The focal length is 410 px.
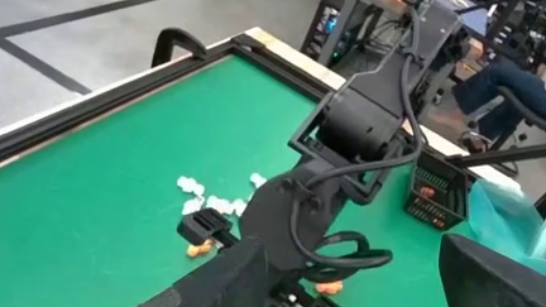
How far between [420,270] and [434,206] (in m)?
0.119

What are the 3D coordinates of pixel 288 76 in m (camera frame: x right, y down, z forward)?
(0.036, -0.164, 0.897)

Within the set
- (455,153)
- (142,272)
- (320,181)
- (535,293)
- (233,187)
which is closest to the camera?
(535,293)

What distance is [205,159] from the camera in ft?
2.032

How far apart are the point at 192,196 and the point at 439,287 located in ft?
1.219

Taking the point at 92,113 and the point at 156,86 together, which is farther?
the point at 156,86

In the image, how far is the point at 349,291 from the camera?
507mm

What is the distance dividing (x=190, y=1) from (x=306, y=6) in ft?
3.891

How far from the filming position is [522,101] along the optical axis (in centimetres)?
202.7

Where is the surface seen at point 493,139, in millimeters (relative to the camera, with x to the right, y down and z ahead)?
(1317, -86, 2331)

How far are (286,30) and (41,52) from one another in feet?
5.657

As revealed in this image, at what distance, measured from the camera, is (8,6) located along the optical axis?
2.237 m

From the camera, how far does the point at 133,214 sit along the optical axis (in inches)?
19.91

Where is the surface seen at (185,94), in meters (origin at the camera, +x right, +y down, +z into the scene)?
(-0.148, -0.100, 0.730)

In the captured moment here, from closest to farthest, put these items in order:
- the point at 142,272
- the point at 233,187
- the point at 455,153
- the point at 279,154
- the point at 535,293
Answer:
the point at 535,293, the point at 142,272, the point at 233,187, the point at 279,154, the point at 455,153

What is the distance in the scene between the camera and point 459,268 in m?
0.088

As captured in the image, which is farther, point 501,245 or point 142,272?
point 501,245

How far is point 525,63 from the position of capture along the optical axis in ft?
7.167

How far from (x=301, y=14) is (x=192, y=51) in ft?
9.731

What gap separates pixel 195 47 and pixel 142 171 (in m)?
0.351

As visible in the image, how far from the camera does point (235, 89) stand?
31.35 inches

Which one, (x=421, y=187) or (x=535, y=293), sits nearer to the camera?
(x=535, y=293)

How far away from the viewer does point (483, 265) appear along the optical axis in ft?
0.255
